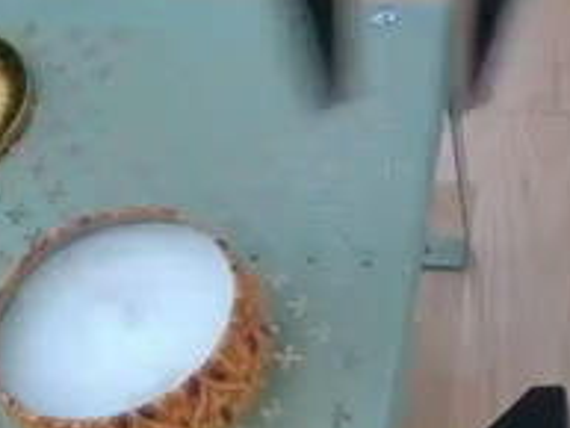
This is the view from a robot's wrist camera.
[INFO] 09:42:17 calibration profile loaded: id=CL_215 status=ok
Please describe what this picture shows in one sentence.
A round orange-brown patterned container with a smooth white top rests on a pale blue-green surface decorated with small flower-like marks, with a golden object at the left edge, blurred dark gripper fingers at the top and a light wooden floor on the right.
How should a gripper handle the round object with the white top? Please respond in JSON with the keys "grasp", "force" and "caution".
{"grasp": "hold the outer patterned sides", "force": "gentle but secure", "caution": "keep it upright and avoid pressing on the white top"}
how far away is the spot at pixel [160, 370] from the camera in this shot
22.5cm
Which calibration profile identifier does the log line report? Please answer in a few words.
CL_215
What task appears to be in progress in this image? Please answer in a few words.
Possibly handling tabletop objects; unclear
Find the distance between the spot at pixel [565, 163] and the camera.
43.8cm
